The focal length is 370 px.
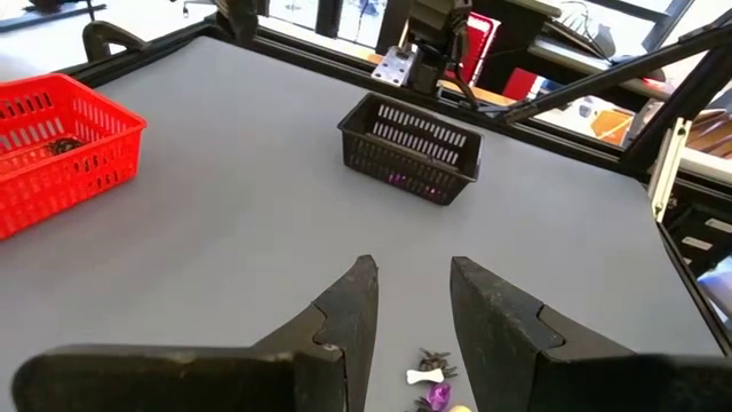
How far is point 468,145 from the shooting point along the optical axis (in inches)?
17.97

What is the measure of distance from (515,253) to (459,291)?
0.32m

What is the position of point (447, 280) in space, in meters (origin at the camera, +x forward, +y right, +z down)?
(0.335, 0.071, 0.064)

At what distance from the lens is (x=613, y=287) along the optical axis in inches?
15.02

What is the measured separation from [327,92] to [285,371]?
548 millimetres

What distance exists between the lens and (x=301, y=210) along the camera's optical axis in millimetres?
356

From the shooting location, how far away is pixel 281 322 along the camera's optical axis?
0.27m

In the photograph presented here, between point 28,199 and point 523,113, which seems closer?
point 28,199

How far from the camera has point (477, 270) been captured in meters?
0.09

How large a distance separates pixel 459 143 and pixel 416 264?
0.19 m

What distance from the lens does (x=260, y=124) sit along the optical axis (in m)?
0.45

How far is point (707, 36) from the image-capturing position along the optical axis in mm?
463

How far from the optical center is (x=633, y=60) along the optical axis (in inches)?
19.96

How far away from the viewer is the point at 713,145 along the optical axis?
3.659ft

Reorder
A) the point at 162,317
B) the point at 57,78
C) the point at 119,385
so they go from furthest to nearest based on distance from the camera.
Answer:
the point at 57,78, the point at 162,317, the point at 119,385

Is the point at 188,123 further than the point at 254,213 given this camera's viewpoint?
Yes

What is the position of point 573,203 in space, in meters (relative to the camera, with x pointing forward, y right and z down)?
(0.485, 0.269, -0.009)

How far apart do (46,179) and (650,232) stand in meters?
0.64

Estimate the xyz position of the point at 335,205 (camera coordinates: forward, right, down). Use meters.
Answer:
(0.373, -0.034, -0.004)

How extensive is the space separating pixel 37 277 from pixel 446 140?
0.41 m

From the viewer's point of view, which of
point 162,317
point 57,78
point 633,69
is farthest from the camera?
point 633,69

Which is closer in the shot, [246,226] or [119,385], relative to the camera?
[119,385]

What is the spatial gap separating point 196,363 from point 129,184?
1.162 feet
